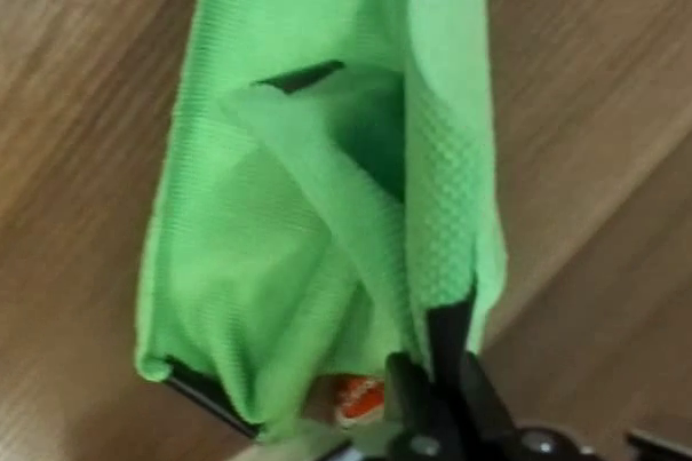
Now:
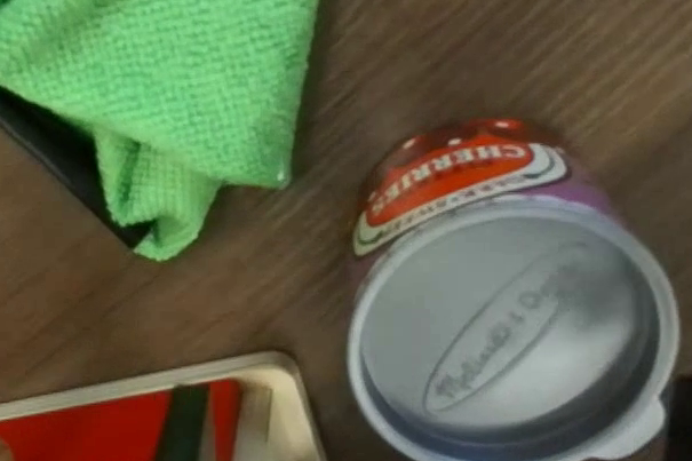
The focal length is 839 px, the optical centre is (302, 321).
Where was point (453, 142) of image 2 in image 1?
hidden
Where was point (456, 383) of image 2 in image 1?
out of view
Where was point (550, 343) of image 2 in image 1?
out of view
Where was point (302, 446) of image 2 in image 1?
out of view
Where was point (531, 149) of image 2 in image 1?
hidden
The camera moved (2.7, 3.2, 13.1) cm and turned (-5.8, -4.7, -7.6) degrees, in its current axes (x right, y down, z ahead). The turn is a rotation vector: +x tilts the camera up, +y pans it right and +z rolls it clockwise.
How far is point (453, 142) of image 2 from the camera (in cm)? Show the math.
Same point in image 1: hidden, so can't triangulate
Estimated depth ~ 19.1 cm
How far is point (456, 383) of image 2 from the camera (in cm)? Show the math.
Same point in image 1: out of view, so can't triangulate
Estimated depth ~ 18.7 cm
